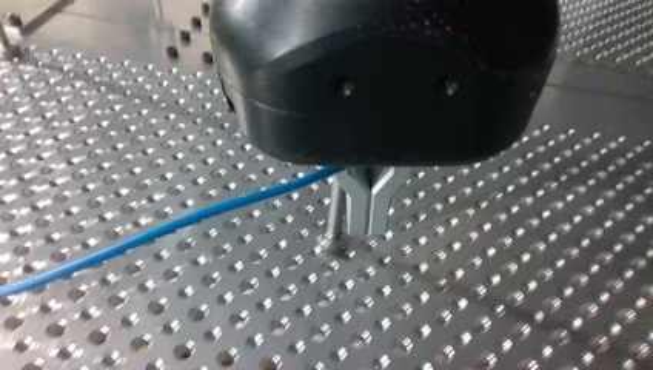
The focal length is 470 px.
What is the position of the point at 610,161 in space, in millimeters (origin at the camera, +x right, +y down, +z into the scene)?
(207, -25, 347)

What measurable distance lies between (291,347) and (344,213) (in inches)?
3.26

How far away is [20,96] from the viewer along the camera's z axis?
33.8 cm

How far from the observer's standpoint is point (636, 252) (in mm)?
284

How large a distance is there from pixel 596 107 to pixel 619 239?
0.518 feet

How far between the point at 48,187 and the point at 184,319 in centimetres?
12.8

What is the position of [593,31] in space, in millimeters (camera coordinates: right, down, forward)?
(286, -178, 510)

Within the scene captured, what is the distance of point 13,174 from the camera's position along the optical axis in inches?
11.16

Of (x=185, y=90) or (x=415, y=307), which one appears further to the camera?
(x=185, y=90)

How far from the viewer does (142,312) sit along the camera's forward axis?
0.745ft

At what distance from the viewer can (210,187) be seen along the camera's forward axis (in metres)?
0.291

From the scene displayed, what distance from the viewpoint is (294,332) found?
0.226 m

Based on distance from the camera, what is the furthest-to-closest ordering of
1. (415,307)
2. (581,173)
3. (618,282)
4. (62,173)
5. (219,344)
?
(581,173) → (62,173) → (618,282) → (415,307) → (219,344)

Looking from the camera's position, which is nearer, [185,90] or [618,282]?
[618,282]

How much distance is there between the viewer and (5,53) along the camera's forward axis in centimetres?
36.9

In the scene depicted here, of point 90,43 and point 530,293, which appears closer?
point 530,293

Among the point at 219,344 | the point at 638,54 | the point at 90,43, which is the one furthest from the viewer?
the point at 638,54

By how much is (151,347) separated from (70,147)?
163 millimetres

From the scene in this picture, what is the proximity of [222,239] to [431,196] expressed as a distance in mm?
134

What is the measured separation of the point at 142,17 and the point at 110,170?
0.697ft

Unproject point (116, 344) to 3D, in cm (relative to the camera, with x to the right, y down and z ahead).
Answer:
(-9.7, 6.8, 21.4)

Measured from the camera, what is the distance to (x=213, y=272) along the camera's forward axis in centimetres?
24.7

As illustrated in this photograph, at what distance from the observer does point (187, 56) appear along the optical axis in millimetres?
398
